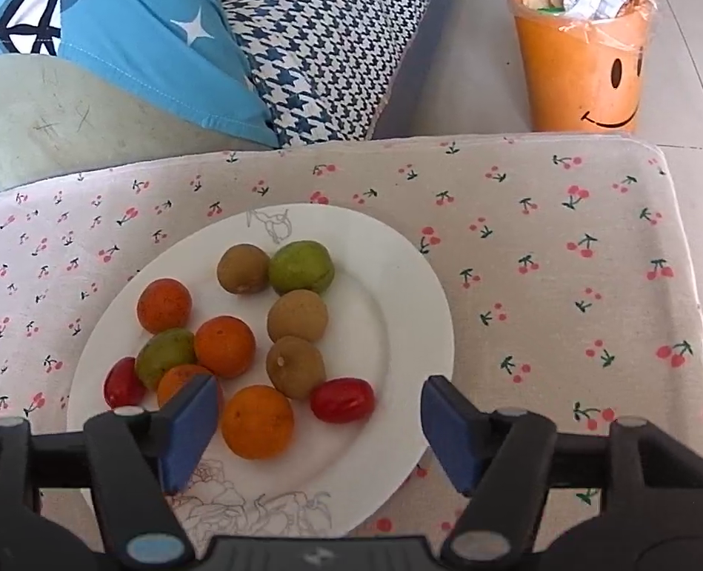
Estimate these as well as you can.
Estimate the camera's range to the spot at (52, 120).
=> 38.9 centimetres.
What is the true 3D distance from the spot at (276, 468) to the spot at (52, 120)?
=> 33.9 centimetres.
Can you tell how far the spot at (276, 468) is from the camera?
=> 23.3 centimetres.
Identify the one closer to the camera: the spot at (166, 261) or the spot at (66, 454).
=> The spot at (66, 454).
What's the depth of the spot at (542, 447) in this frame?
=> 8.1 centimetres.
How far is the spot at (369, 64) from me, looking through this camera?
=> 61.5 centimetres.
